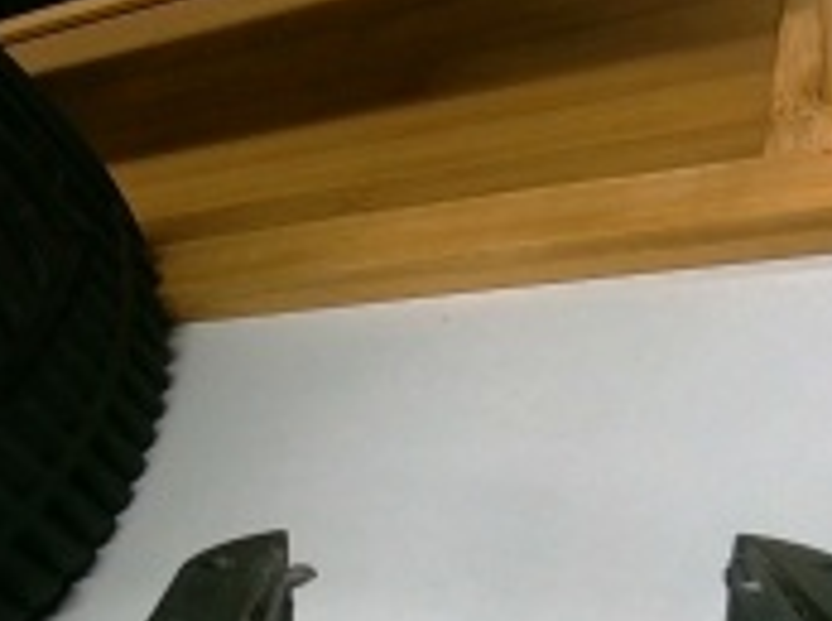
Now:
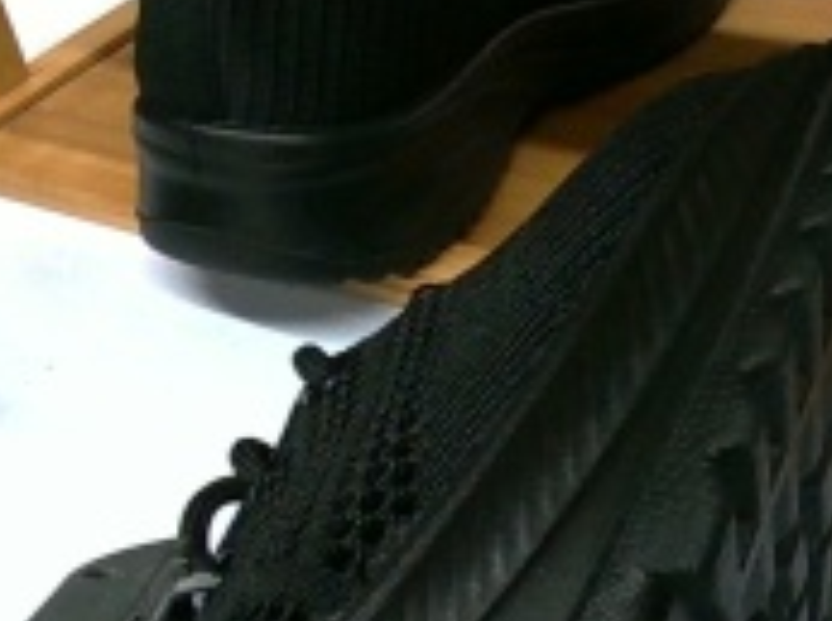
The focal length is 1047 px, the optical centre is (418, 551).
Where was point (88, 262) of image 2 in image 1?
out of view
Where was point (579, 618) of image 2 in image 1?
out of view
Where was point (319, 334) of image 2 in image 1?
out of view
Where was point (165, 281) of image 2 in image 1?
out of view
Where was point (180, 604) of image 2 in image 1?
on the gripper
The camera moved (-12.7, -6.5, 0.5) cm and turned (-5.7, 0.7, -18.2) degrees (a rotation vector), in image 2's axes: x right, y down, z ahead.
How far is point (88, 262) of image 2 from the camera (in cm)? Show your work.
Match in image 1: out of view, so can't triangulate
Depth ≈ 30.5 cm
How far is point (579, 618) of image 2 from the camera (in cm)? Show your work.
Match in image 1: out of view, so can't triangulate
Depth ≈ 8.6 cm
